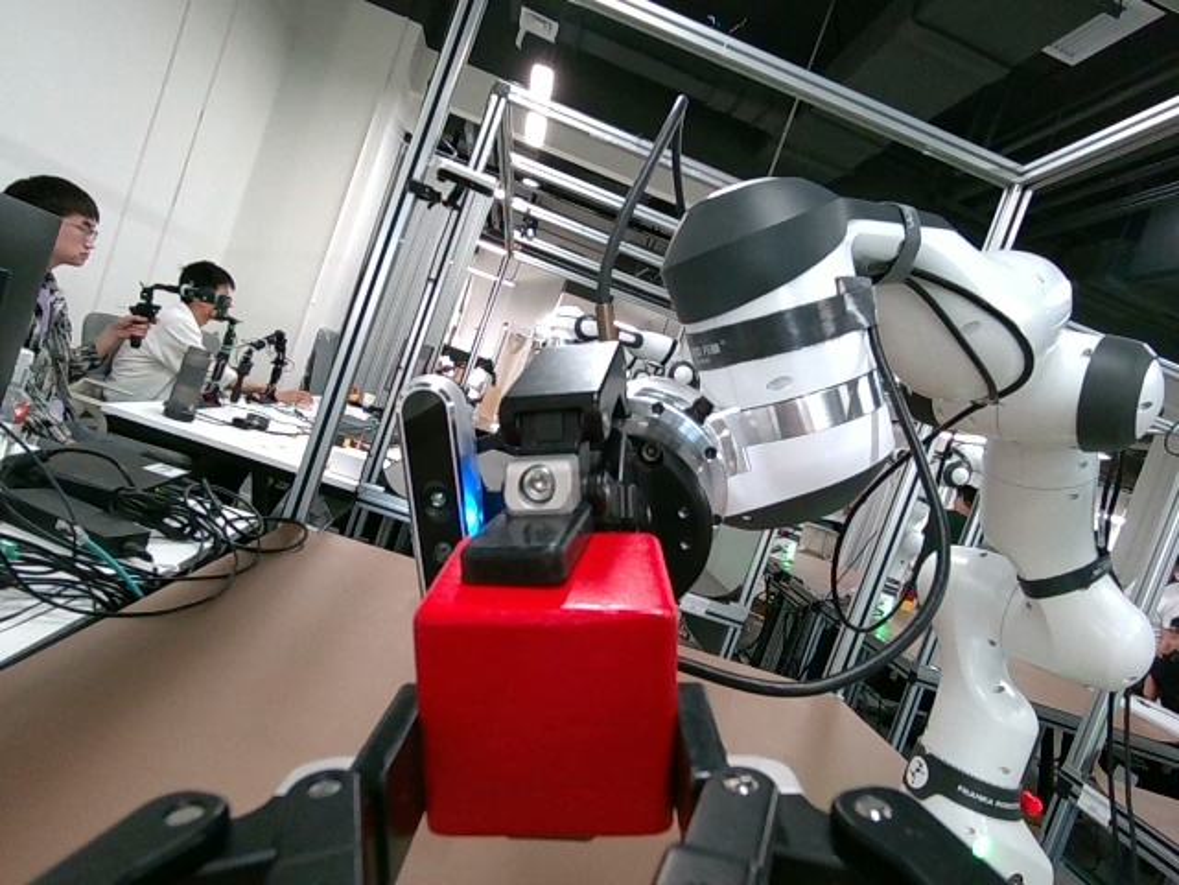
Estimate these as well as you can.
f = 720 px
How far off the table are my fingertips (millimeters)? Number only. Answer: 326
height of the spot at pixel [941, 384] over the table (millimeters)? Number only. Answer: 506
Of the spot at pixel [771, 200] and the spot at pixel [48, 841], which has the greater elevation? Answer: spot at pixel [771, 200]
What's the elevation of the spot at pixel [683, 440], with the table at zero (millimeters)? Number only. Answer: 399
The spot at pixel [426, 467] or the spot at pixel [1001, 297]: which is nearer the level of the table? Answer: spot at pixel [426, 467]
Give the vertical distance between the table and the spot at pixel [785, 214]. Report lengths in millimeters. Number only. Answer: 521
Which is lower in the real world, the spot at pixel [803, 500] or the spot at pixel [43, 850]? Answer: spot at pixel [43, 850]
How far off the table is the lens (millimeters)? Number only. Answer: 395
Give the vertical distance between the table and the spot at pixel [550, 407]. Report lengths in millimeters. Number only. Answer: 394
